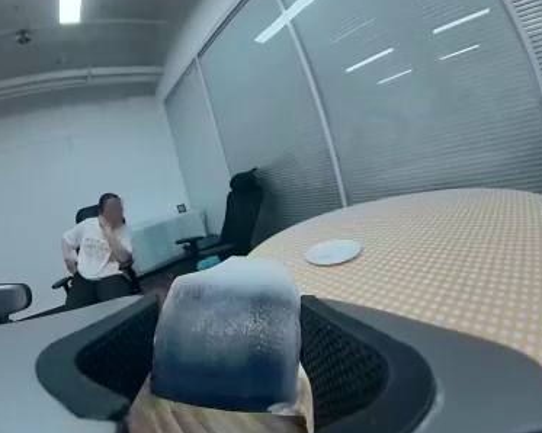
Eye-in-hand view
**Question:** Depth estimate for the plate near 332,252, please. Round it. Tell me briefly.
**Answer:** Around 0.6 m.

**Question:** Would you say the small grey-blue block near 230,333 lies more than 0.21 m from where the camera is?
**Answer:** No

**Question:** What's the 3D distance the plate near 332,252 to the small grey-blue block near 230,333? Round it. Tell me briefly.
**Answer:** It's about 0.6 m.

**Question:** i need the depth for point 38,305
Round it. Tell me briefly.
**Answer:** The depth is 1.6 m.

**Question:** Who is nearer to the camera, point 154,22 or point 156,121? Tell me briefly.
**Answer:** Closer: point 154,22

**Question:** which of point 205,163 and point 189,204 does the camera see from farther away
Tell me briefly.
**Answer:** That's point 189,204.

